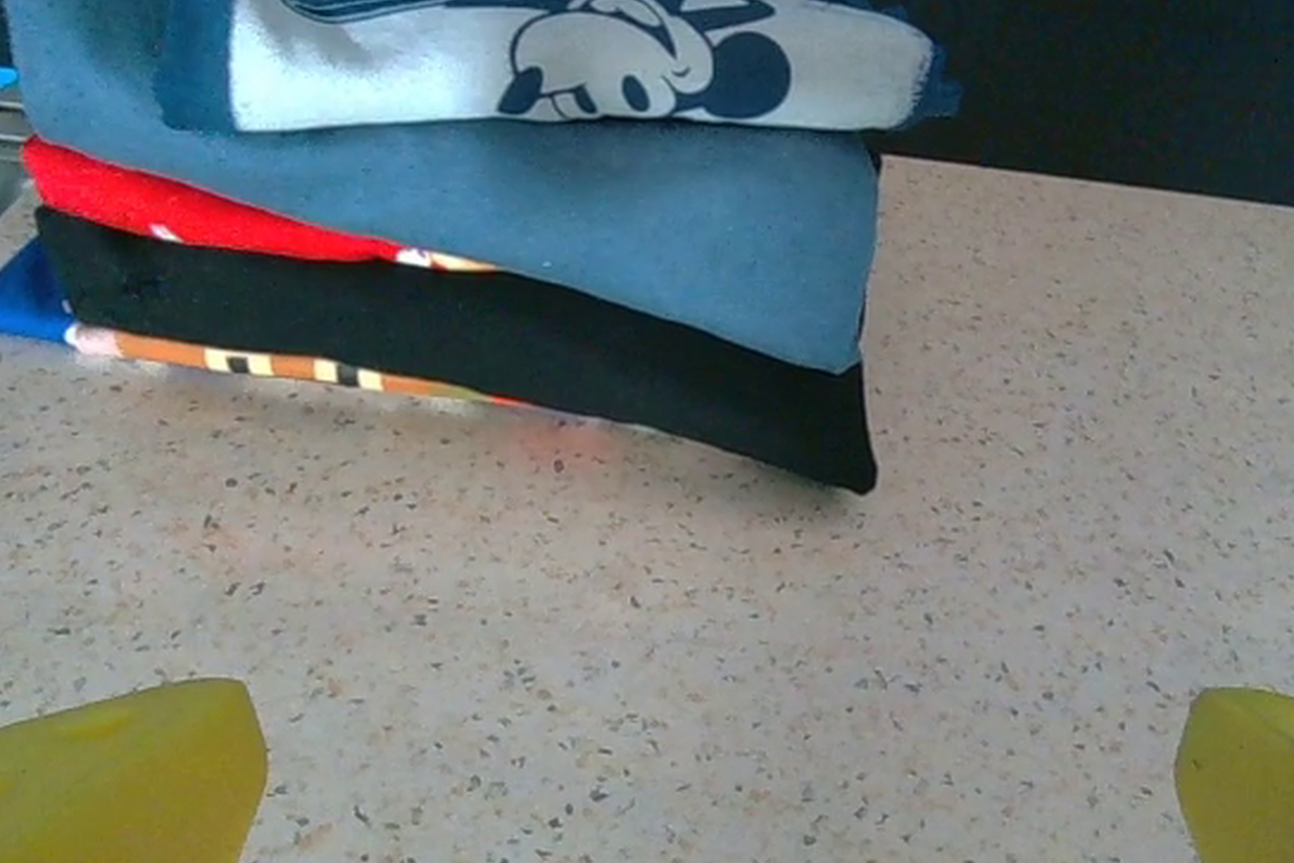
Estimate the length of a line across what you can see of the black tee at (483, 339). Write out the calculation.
True span ≈ 25.1 cm
Endpoints: (41, 243), (866, 423)
Span in pixels = sqrt((866 - 41)^2 + (423 - 243)^2) = 844 px
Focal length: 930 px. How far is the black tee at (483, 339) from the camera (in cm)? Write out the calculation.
Depth = focal length * true span / span in pixels = 930 * 25.1 / 844 = 27.7 cm
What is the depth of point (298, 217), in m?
0.241
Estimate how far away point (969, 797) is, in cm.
24.2
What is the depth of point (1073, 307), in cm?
42.4
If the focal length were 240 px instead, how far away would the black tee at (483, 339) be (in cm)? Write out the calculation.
Depth = focal length * true span / span in pixels = 240 * 25.1 / 844 = 7.1 cm
